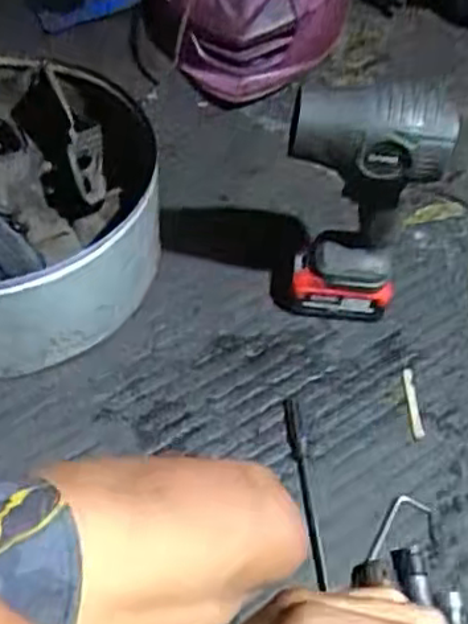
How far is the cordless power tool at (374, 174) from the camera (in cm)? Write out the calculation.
Edge pixels: (373, 84), (373, 320)
Physical size parallel to the image plane ≈ 25.8 cm
Size in pixels = 320 - 84 = 236 px
Focal length ≈ 780 px
Distance = focal length × physical size / size in pixels = 780 × 25.8 / 236 = 85.3 cm
